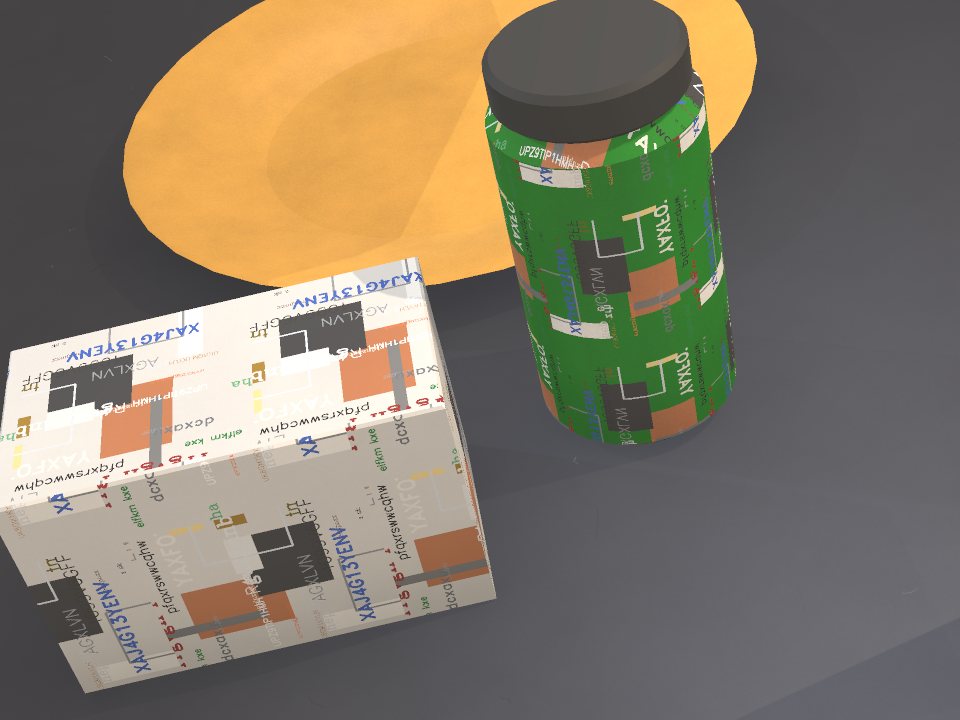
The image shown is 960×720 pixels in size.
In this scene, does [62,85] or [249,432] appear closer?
[249,432]

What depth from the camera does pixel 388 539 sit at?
45.9 cm

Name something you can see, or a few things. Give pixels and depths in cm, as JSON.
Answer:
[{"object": "plate", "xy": [356, 136], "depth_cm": 67.4}, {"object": "box", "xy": [241, 477], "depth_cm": 43.7}]

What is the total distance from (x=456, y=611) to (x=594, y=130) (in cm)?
14.2

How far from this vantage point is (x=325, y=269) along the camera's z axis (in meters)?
0.589

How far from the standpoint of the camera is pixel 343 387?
445mm

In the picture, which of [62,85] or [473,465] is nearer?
[473,465]

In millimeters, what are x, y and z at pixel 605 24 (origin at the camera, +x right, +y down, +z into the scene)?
(34, -91, 459)

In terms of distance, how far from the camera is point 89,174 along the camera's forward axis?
2.291 feet

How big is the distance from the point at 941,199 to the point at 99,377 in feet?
0.966

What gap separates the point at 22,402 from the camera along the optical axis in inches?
18.32

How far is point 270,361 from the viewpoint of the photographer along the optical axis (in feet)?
1.505

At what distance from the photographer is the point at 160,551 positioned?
45.0cm

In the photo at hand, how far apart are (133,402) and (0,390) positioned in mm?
161

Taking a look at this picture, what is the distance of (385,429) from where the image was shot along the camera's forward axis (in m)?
0.433

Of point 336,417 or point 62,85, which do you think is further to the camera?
point 62,85

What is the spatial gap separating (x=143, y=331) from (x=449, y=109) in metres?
0.233

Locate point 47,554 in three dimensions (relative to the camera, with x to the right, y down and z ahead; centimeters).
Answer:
(-11.4, 5.1, 44.5)
